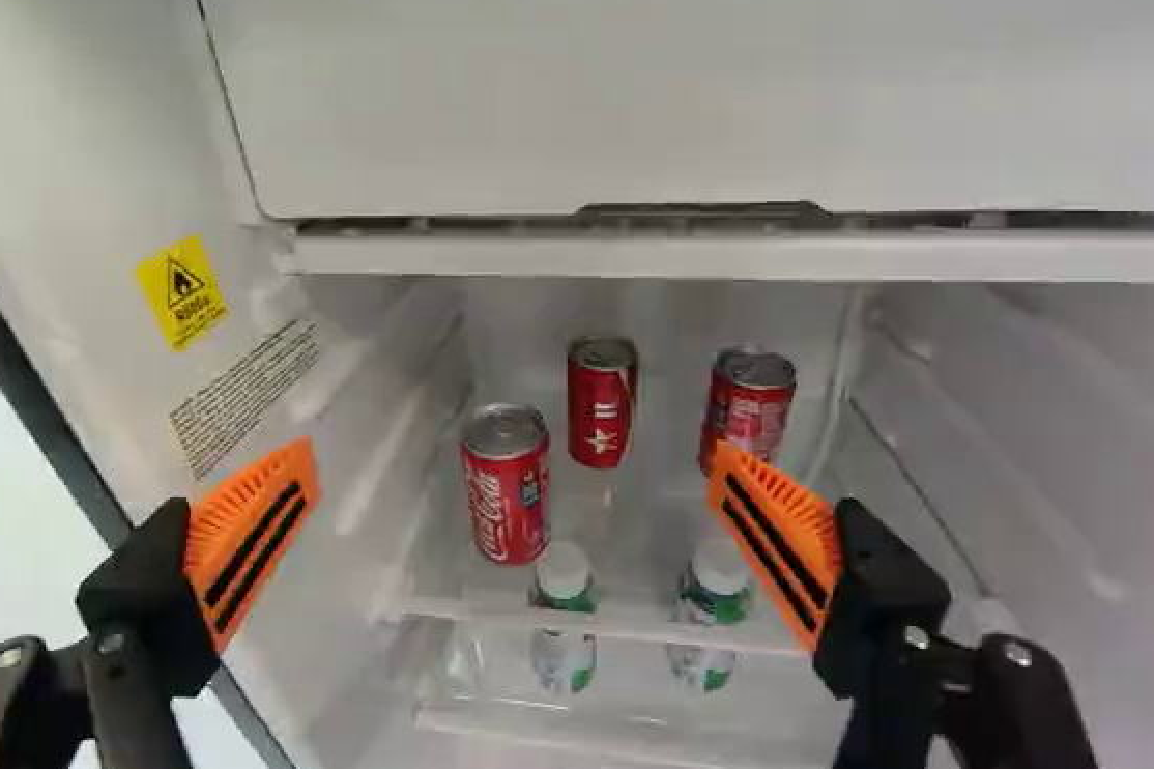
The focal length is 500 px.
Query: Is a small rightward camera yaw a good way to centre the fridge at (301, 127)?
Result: no
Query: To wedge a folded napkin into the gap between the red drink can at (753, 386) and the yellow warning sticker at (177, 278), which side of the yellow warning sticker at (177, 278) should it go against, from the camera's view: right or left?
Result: right
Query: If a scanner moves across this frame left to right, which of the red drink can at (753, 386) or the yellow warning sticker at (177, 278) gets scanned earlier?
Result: the yellow warning sticker
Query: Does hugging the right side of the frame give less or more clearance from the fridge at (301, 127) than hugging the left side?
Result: more
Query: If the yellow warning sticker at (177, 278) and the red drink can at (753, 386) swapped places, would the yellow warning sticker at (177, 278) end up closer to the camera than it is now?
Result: no
